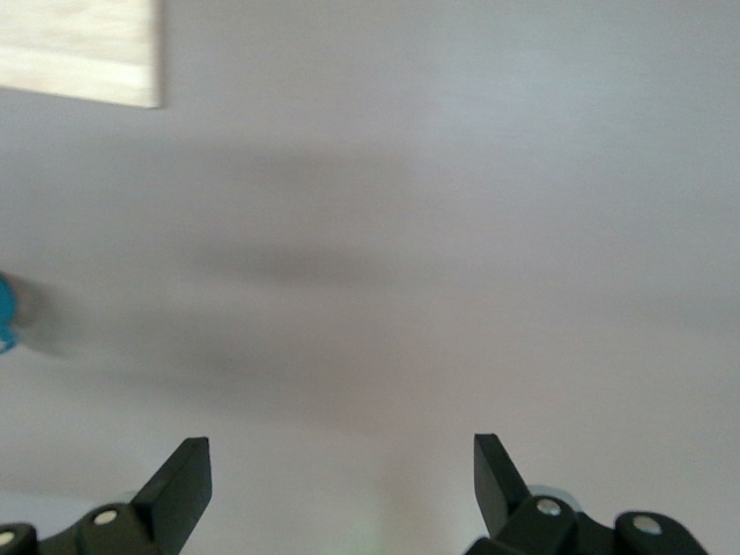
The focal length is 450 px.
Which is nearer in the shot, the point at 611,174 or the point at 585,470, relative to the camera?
the point at 611,174

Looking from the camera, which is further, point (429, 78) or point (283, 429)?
point (283, 429)

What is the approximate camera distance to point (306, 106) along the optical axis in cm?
42.3

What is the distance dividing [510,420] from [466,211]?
25.6 cm

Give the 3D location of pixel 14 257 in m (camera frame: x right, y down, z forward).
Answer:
(-0.401, -0.025, 0.495)

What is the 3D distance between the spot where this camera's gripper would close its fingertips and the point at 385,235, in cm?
31.4

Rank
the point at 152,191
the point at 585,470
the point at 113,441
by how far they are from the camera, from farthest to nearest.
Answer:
the point at 113,441, the point at 585,470, the point at 152,191

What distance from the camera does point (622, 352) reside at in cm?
48.5

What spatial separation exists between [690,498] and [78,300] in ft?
2.52

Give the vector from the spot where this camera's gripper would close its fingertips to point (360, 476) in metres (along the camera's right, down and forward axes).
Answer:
(-0.005, 0.191, 0.403)

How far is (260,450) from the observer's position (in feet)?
1.85

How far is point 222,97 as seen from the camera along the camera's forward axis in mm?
424

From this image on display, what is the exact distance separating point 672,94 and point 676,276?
17.8 centimetres

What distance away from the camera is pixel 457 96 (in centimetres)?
41.1

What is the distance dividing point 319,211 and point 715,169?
1.244 ft

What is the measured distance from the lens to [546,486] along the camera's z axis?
21.72 inches

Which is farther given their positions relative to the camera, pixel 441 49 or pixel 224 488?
pixel 224 488

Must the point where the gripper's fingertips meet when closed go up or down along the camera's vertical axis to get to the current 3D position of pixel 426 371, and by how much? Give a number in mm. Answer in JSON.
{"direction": "down", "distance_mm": 45}

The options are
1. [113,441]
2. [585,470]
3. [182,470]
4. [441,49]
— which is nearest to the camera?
[182,470]

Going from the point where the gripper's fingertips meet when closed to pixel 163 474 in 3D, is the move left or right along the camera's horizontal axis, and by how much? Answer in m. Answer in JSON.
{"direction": "left", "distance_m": 0.047}

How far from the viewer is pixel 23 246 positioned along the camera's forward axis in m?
0.49

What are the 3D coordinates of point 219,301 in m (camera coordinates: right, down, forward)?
(-0.171, 0.024, 0.497)

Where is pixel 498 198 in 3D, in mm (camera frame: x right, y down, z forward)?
(124, -80, 439)

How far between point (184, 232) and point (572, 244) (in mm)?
402

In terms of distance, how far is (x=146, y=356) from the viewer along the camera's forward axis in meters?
0.53

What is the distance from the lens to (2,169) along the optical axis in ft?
1.52

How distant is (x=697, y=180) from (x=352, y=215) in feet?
1.09
